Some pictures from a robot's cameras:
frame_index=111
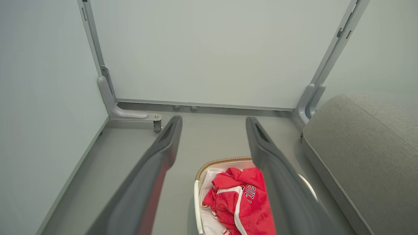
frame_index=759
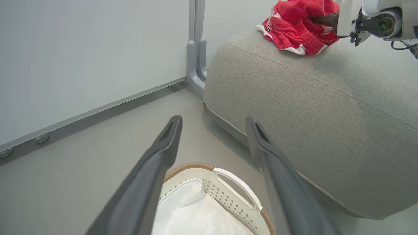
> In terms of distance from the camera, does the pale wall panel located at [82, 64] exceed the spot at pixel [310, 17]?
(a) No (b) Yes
b
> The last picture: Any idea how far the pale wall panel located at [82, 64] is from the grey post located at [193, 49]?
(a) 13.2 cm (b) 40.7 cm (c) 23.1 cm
b
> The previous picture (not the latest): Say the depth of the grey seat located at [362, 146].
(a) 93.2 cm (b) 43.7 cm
b
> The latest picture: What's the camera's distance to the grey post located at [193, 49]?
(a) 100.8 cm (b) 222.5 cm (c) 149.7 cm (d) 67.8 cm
d
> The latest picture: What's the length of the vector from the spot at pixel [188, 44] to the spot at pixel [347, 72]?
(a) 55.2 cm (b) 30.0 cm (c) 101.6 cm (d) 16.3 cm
a
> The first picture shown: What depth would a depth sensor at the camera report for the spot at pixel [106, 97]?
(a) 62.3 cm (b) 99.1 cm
a
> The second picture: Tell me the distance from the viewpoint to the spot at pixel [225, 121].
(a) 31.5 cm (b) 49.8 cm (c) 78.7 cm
b
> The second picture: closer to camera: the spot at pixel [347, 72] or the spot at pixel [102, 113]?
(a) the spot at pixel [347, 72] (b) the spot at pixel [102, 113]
a
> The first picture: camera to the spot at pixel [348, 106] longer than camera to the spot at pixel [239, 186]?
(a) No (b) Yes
b
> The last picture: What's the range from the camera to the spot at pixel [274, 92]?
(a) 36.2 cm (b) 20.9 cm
a
